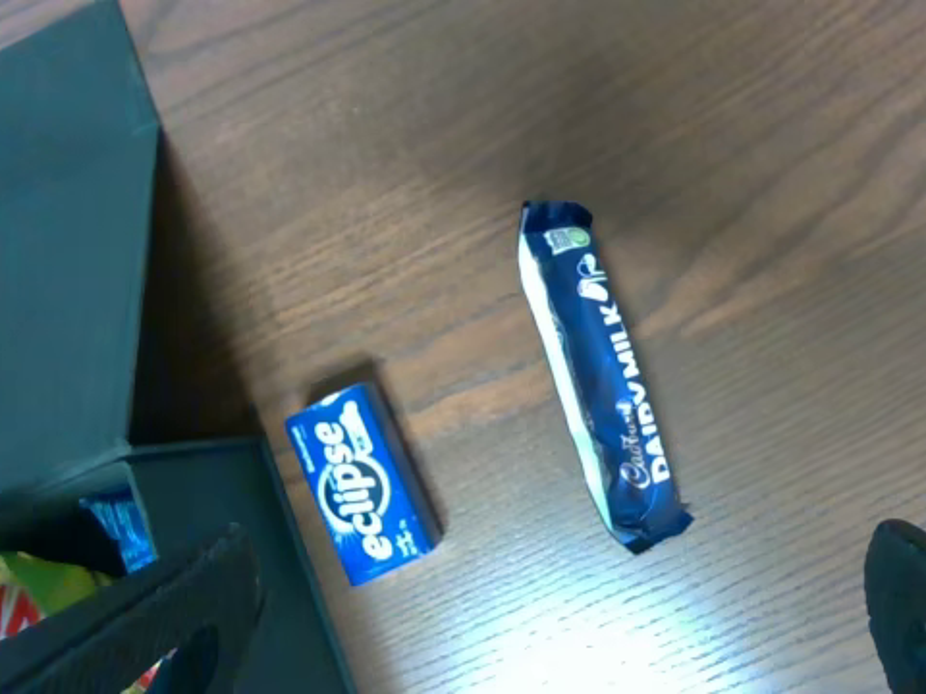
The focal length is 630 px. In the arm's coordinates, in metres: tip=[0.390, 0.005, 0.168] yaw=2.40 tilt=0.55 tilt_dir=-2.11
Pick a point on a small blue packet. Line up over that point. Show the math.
Small blue packet: at (593, 363)
Where the gripper would land: (603, 474)
Offset right in the image ≈ -0.004 m
Offset up in the image ≈ 0.044 m
Image right, in the arm's axes = (cos(yaw), sin(yaw)) = (cos(2.40), sin(2.40)) = (-0.737, 0.675)
Image up, in the arm's axes = (-sin(yaw), cos(yaw)) = (-0.675, -0.737)
Move = offset right × image right + offset up × image up = -0.004 × (-0.737, 0.675) + 0.044 × (-0.675, -0.737) = (-0.027, -0.035) m
Target = tip + move = (0.390, 0.005) + (-0.027, -0.035) = (0.363, -0.030) m
Distance to move = √((-0.027)² + (-0.035)²) = 0.044 m
Already lined up (within 0.02 m)? 0.044 ≥ 0.02, so no
